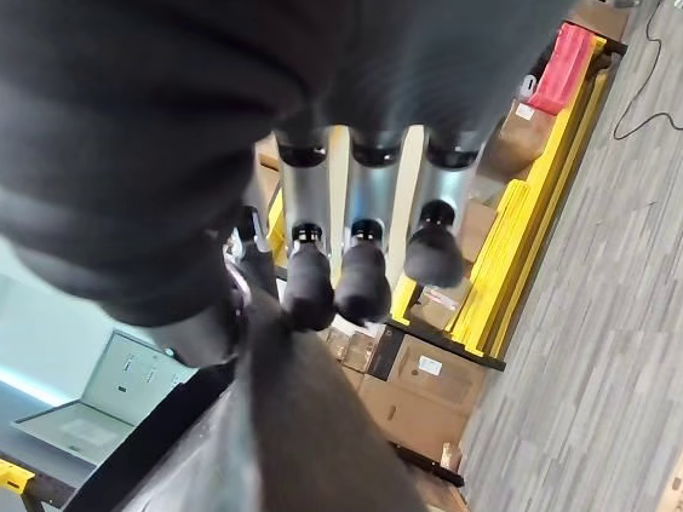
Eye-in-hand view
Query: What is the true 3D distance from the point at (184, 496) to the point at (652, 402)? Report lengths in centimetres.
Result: roughly 121.7 cm
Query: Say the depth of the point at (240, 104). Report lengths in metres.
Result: Around 0.064 m.
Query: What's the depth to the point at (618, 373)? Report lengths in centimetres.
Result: Approximately 110.1 cm.
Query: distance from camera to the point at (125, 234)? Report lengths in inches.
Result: 2.5 in, roughly.
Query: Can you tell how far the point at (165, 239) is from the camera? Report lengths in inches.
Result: Estimated at 2.7 in.
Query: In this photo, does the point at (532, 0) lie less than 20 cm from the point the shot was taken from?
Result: yes
